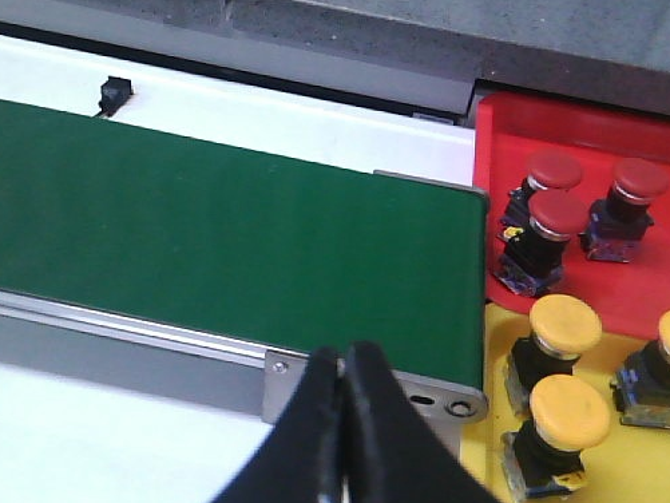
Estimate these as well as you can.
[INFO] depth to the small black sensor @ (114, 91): 0.566 meters.
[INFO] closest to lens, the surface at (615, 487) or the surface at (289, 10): The surface at (615, 487).
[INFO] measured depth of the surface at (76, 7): 0.591 meters.
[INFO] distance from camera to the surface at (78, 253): 0.361 meters.
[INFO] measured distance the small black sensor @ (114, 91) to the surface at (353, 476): 0.538 meters.
